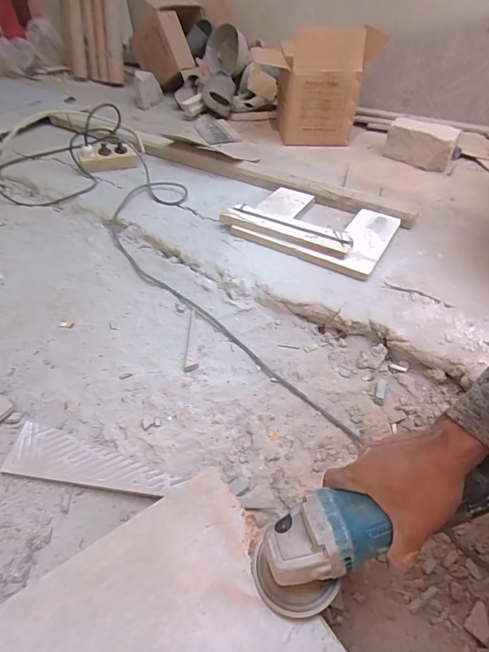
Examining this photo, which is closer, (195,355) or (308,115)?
(195,355)

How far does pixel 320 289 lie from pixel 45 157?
96.6cm

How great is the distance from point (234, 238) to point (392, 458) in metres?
0.64

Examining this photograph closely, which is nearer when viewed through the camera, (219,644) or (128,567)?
(219,644)

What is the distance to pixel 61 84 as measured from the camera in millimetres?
1800

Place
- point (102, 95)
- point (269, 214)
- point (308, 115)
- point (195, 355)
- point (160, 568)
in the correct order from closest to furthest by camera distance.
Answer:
1. point (160, 568)
2. point (195, 355)
3. point (269, 214)
4. point (308, 115)
5. point (102, 95)

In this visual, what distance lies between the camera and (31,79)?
1818 mm

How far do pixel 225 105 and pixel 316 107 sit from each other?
447 millimetres

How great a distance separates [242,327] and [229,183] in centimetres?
53.5

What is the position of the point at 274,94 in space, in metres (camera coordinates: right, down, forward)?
(0.127, -0.973, 1.657)

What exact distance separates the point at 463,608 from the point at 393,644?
0.10 meters

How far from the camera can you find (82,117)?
1.30m

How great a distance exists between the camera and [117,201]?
1.02 meters

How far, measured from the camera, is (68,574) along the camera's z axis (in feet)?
1.31

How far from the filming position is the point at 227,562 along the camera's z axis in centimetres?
41.1

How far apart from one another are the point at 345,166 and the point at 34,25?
165.6 cm

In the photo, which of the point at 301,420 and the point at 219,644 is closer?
the point at 219,644

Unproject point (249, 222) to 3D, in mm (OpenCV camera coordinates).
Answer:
(11, -230, 875)

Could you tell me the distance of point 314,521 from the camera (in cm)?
35.5

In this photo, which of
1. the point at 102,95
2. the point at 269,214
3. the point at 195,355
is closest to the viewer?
the point at 195,355

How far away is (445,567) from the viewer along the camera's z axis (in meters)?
0.50

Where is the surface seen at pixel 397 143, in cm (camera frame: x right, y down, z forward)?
(48.9, -58.2, 125.8)

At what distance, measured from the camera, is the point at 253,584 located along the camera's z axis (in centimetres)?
39.7
